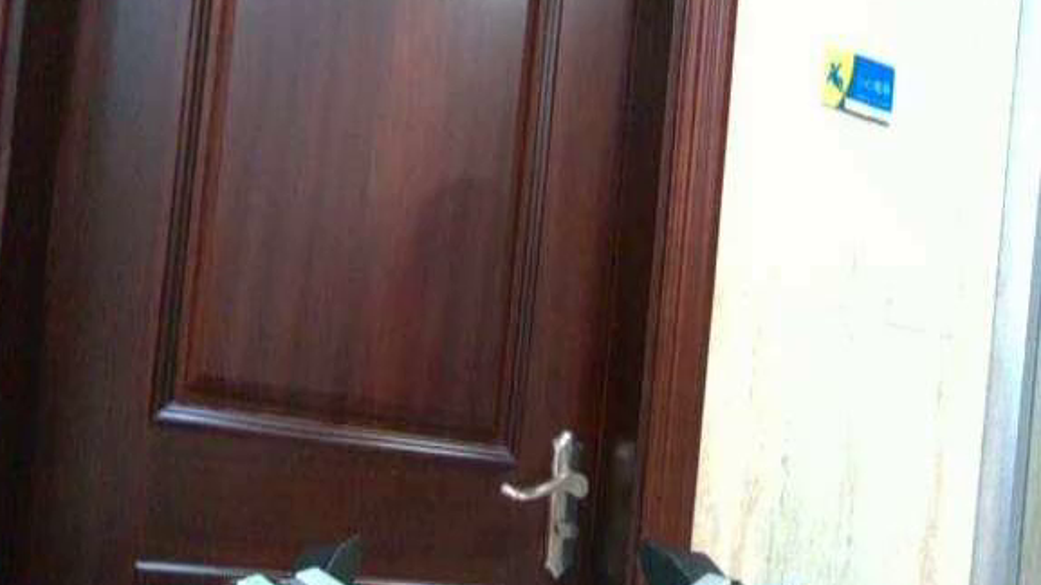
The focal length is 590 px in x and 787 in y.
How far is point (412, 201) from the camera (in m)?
0.761
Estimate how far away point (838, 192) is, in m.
0.806
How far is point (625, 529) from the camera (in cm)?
74.2
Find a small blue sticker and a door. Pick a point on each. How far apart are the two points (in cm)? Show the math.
Small blue sticker: pixel (857, 85), depth ≈ 81.5 cm
Door: pixel (372, 228), depth ≈ 74.8 cm
Gap across the image ≈ 68.2 cm
Depth gap = 81.5 - 74.8 = 6.7 cm
Total distance = √(gap across the image² + depth gap²) = √(68.2² + 6.7²) = 68.5 cm
